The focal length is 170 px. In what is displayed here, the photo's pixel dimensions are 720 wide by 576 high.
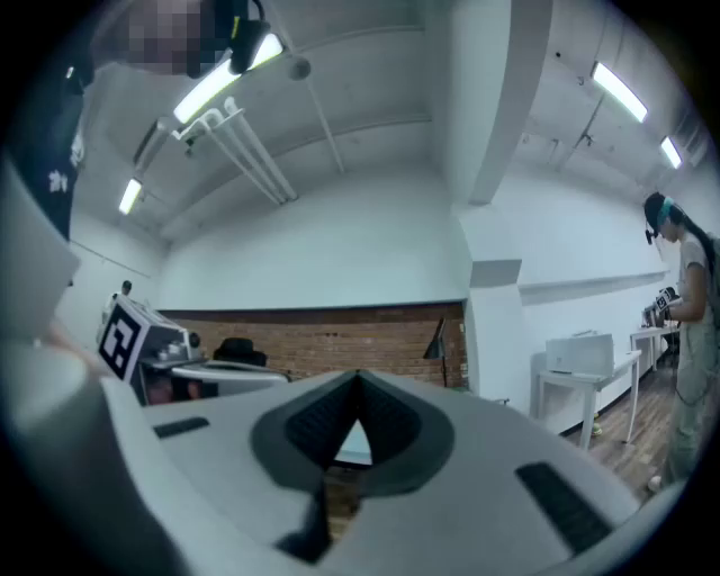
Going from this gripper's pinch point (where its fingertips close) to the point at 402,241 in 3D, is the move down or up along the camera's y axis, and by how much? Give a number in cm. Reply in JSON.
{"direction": "up", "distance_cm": 44.2}

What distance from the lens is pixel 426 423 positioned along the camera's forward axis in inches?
1.93

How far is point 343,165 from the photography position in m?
1.751

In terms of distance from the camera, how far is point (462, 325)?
1.190 meters

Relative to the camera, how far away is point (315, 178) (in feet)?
6.095

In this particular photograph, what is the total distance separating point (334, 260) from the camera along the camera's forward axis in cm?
142.0

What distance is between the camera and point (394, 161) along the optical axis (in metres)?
1.703

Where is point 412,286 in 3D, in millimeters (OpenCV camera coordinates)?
(368, -15, 1225)

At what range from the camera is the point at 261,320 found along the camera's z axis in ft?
5.086

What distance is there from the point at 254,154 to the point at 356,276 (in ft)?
5.672

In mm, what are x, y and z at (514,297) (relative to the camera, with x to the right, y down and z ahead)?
(1105, 67, 987)

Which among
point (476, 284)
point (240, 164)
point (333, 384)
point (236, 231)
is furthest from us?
point (236, 231)

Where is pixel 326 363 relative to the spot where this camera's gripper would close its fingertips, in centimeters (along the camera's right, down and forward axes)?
(-28.5, 56.7, 119.9)

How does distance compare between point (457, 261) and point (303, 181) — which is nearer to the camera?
point (457, 261)

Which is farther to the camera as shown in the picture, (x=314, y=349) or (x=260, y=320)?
(x=260, y=320)

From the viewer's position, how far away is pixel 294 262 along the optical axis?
150.0 cm

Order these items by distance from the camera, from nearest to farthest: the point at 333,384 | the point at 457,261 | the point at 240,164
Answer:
the point at 333,384, the point at 457,261, the point at 240,164

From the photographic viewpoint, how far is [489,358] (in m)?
0.915

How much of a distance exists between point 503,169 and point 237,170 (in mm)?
2717

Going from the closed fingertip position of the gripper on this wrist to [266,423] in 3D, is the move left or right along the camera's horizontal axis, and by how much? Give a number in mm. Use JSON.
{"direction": "left", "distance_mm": 25}

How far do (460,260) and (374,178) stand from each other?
1.268 meters

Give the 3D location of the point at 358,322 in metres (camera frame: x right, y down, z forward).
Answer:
(-0.034, 0.277, 1.363)

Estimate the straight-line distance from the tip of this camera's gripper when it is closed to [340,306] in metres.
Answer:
1.204

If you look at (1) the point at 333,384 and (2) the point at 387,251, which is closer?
(1) the point at 333,384

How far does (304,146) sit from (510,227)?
216.4cm

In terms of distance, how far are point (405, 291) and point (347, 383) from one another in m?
1.170

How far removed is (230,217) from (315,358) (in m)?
2.372
